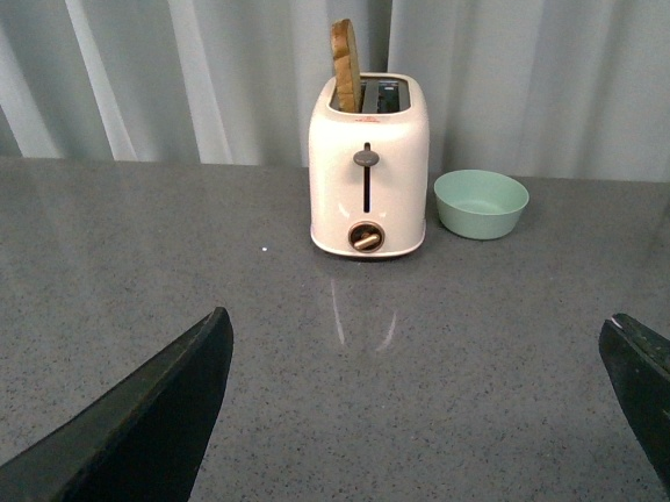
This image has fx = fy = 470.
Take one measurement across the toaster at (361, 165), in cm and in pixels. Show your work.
Real span ≈ 12.3 cm
Edges: (309, 165), (427, 165)
Span in pixels = 427 - 309 = 118 px
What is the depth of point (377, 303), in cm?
47.4
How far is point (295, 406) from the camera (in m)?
0.367
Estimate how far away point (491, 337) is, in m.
0.435
